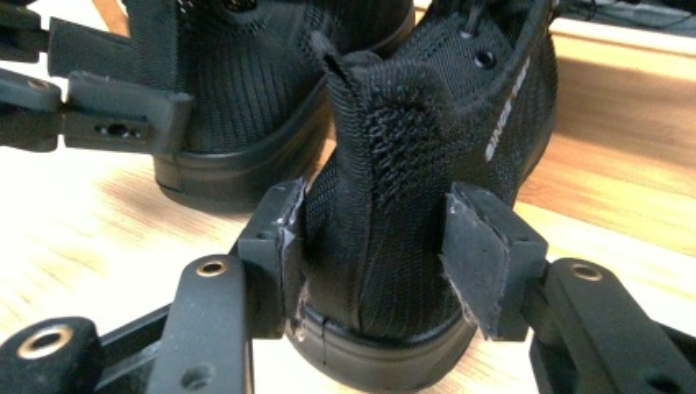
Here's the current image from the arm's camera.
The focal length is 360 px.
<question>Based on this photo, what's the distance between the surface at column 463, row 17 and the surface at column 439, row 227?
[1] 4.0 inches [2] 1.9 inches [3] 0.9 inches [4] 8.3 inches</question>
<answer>[1] 4.0 inches</answer>
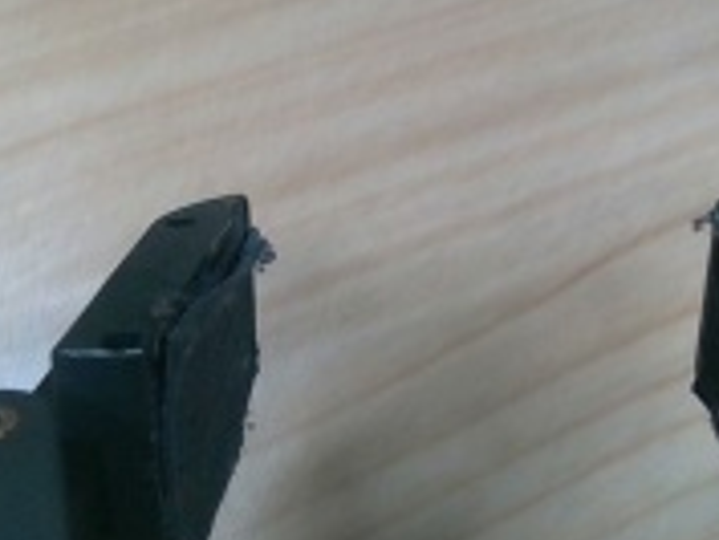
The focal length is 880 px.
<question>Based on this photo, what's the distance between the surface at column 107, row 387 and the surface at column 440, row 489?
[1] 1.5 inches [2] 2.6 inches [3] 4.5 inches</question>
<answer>[2] 2.6 inches</answer>
